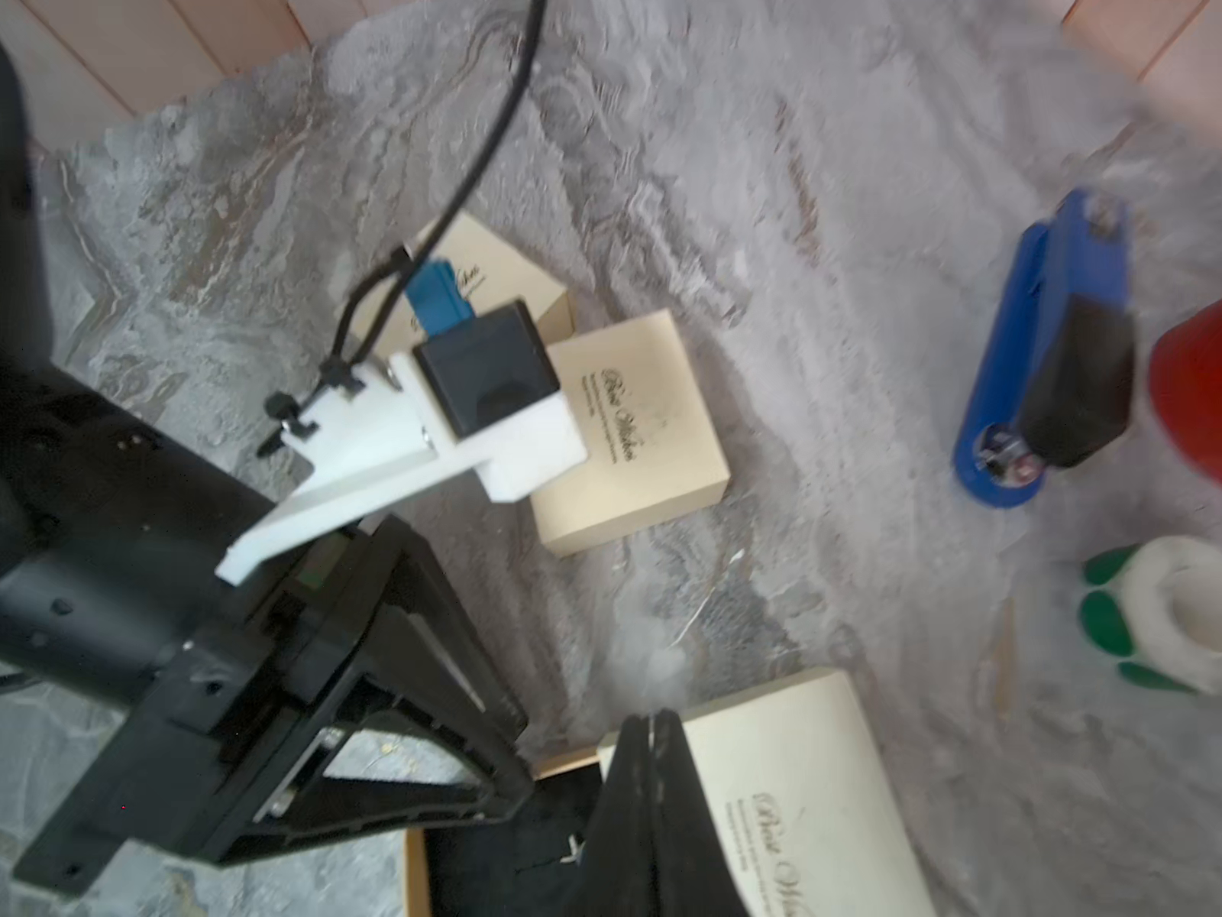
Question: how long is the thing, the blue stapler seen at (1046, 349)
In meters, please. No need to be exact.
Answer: 0.15 m

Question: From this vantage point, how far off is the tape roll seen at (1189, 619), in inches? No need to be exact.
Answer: 8 in

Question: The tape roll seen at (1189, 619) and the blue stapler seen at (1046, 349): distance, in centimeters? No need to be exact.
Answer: 11 cm

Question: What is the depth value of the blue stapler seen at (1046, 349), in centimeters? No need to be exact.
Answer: 21 cm

